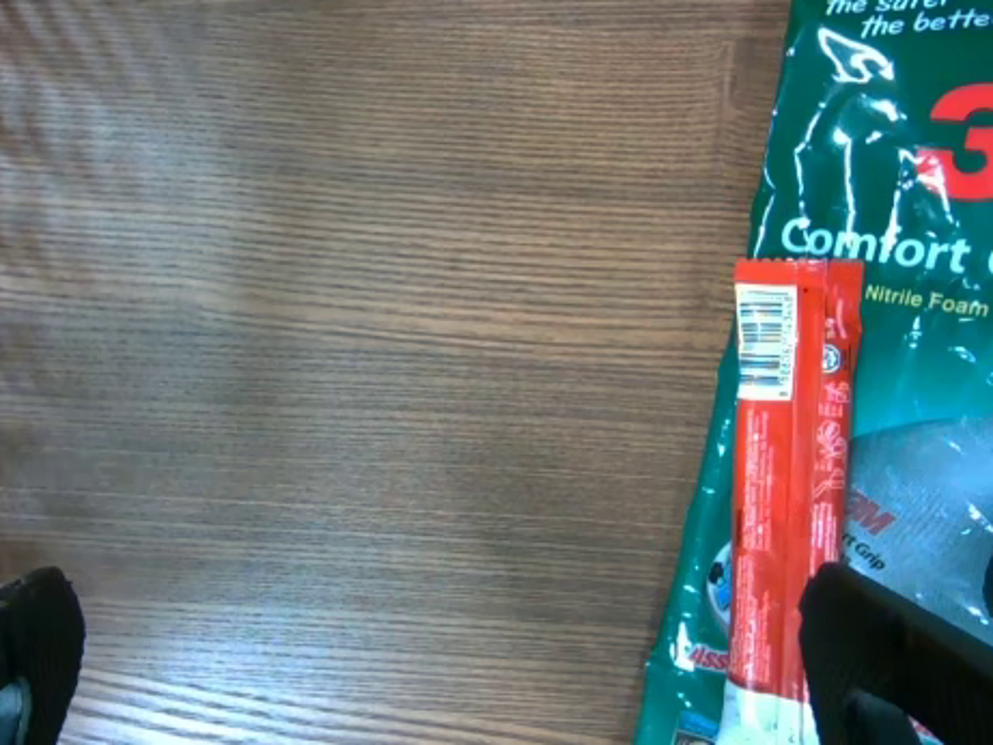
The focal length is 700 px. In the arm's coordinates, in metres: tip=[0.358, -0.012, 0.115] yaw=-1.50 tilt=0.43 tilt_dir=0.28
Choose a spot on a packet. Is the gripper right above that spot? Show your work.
Packet: pixel (948, 156)
Where the gripper would land: (480, 453)
Error right in the picture: about 0.122 m
Error up in the picture: about 0.086 m
Picture right, in the arm's axes = (cos(yaw), sin(yaw)) = (cos(-1.50), sin(-1.50)) = (0.071, -0.997)
Picture up, in the arm's axes = (-sin(yaw), cos(yaw)) = (0.997, 0.071)
Move = error right * picture right + error up * picture up = 0.122 * (0.071, -0.997) + 0.086 * (0.997, 0.071) = (0.094, -0.116) m
Goal = tip + move = (0.358, -0.012) + (0.094, -0.116) = (0.452, -0.128) m
Length of the move = sqrt(0.094^2 + (-0.116)^2) = 0.149 m
Lined up (within 0.02 m)? 0.149 >= 0.02, so no
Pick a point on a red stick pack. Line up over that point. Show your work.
Red stick pack: pixel (795, 293)
Where the gripper would land: (480, 453)
Error right in the picture: about 0.087 m
Error up in the picture: about 0.050 m
Picture right, in the arm's axes = (cos(yaw), sin(yaw)) = (cos(-1.50), sin(-1.50)) = (0.071, -0.997)
Picture up, in the arm's axes = (-sin(yaw), cos(yaw)) = (0.997, 0.071)
Move = error right * picture right + error up * picture up = 0.087 * (0.071, -0.997) + 0.050 * (0.997, 0.071) = (0.056, -0.083) m
Goal = tip + move = (0.358, -0.012) + (0.056, -0.083) = (0.414, -0.095) m
Length of the move = sqrt(0.056^2 + (-0.083)^2) = 0.100 m
Lined up already (within 0.02 m)? 0.100 >= 0.02, so no
